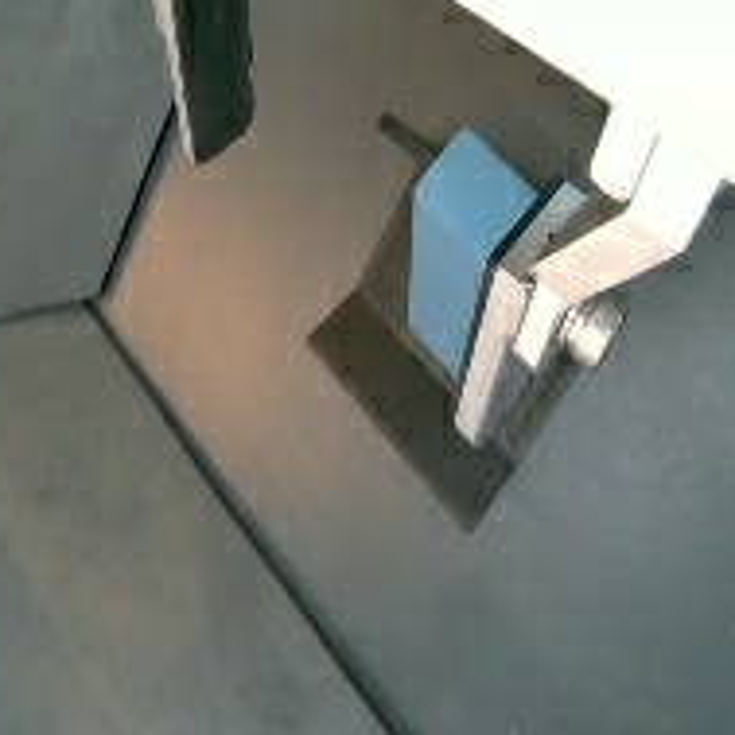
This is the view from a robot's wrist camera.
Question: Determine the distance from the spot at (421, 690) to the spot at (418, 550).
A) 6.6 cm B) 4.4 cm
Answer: A) 6.6 cm

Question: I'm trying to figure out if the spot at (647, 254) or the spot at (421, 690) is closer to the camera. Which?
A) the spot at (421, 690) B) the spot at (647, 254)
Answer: B) the spot at (647, 254)

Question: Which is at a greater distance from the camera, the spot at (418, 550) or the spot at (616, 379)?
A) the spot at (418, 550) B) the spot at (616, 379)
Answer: A) the spot at (418, 550)

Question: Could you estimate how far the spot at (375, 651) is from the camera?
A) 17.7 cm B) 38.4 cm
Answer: B) 38.4 cm

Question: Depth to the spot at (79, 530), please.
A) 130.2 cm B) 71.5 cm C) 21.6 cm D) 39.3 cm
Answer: D) 39.3 cm

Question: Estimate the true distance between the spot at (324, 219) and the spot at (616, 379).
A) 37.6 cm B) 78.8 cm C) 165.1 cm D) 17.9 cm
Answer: D) 17.9 cm

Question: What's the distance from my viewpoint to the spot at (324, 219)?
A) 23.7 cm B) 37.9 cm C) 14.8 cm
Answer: B) 37.9 cm

